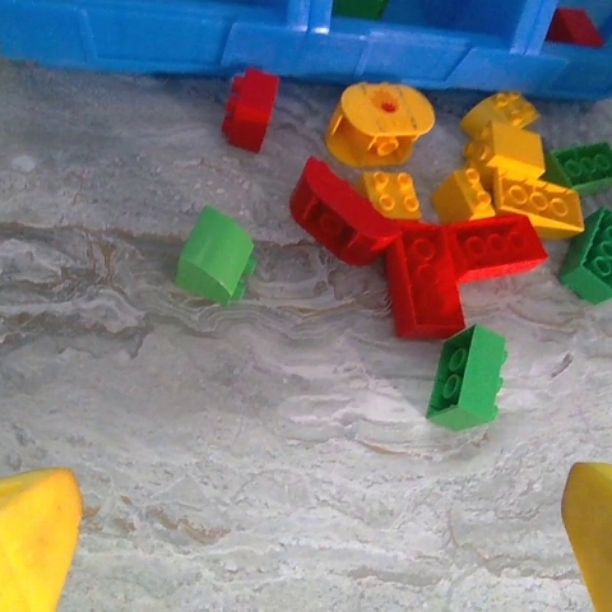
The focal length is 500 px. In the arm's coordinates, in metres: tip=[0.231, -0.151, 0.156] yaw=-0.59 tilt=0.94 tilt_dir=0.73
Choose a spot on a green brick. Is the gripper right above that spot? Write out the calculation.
Green brick: at (599, 254)
Going straight down, the gripper lands at: (215, 524)
Gap right in the picture ≈ 0.234 m
Gap up in the picture ≈ 0.165 m
Picture right, in the arm's axes = (cos(yaw), sin(yaw)) = (cos(-0.59), sin(-0.59)) = (0.831, -0.556)
Picture up, in the arm's axes = (-sin(yaw), cos(yaw)) = (0.556, 0.831)
Move = gap right × picture right + gap up × picture up = 0.234 × (0.831, -0.556) + 0.165 × (0.556, 0.831) = (0.286, 0.007) m
Goal = tip + move = (0.231, -0.151) + (0.286, 0.007) = (0.517, -0.144) m
Length of the move = √(0.286² + 0.007²) = 0.286 m
Lined up (within 0.02 m)? 0.286 ≥ 0.02, so no
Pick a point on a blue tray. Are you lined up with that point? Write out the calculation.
Blue tray: at (486, 45)
Going straight down, the gripper lands at: (215, 524)
Gap right in the picture ≈ 0.138 m
Gap up in the picture ≈ 0.278 m
Picture right, in the arm's axes = (cos(yaw), sin(yaw)) = (cos(-0.59), sin(-0.59)) = (0.831, -0.556)
Picture up, in the arm's axes = (-sin(yaw), cos(yaw)) = (0.556, 0.831)
Move = gap right × picture right + gap up × picture up = 0.138 × (0.831, -0.556) + 0.278 × (0.556, 0.831) = (0.269, 0.154) m
Goal = tip + move = (0.231, -0.151) + (0.269, 0.154) = (0.500, 0.003) m
Length of the move = √(0.269² + 0.154²) = 0.310 m
Lined up (within 0.02 m)? 0.310 ≥ 0.02, so no
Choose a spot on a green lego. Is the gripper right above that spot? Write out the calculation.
Green lego: at (468, 381)
Going straight down, the gripper lands at: (215, 524)
Gap right in the picture ≈ 0.113 m
Gap up in the picture ≈ 0.065 m
Picture right, in the arm's axes = (cos(yaw), sin(yaw)) = (cos(-0.59), sin(-0.59)) = (0.831, -0.556)
Picture up, in the arm's axes = (-sin(yaw), cos(yaw)) = (0.556, 0.831)
Move = gap right × picture right + gap up × picture up = 0.113 × (0.831, -0.556) + 0.065 × (0.556, 0.831) = (0.130, -0.009) m
Goal = tip + move = (0.231, -0.151) + (0.130, -0.009) = (0.361, -0.160) m
Length of the move = √(0.130² + (-0.009)²) = 0.130 m
Lined up (within 0.02 m)? 0.130 ≥ 0.02, so no
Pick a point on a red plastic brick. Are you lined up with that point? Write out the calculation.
Red plastic brick: at (341, 219)
Going straight down, the gripper lands at: (215, 524)
Gap right in the picture ≈ 0.051 m
Gap up in the picture ≈ 0.151 m
Picture right, in the arm's axes = (cos(yaw), sin(yaw)) = (cos(-0.59), sin(-0.59)) = (0.831, -0.556)
Picture up, in the arm's axes = (-sin(yaw), cos(yaw)) = (0.556, 0.831)
Move = gap right × picture right + gap up × picture up = 0.051 × (0.831, -0.556) + 0.151 × (0.556, 0.831) = (0.126, 0.097) m
Goal = tip + move = (0.231, -0.151) + (0.126, 0.097) = (0.357, -0.054) m
Length of the move = √(0.126² + 0.097²) = 0.159 m
Lined up (within 0.02 m)? 0.159 ≥ 0.02, so no
